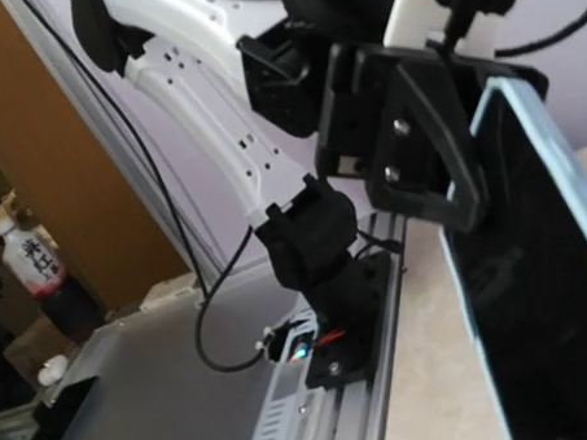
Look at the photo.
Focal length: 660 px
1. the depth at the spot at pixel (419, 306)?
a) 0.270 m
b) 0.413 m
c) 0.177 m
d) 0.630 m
d
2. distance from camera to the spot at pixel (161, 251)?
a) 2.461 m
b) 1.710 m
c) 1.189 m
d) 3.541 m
b
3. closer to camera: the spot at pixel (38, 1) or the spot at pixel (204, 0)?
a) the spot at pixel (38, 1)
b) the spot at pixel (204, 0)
b
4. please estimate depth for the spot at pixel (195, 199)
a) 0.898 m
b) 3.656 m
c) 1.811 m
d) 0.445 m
a
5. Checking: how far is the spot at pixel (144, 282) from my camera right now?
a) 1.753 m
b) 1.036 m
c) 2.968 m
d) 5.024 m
a
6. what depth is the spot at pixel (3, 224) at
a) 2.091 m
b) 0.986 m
b
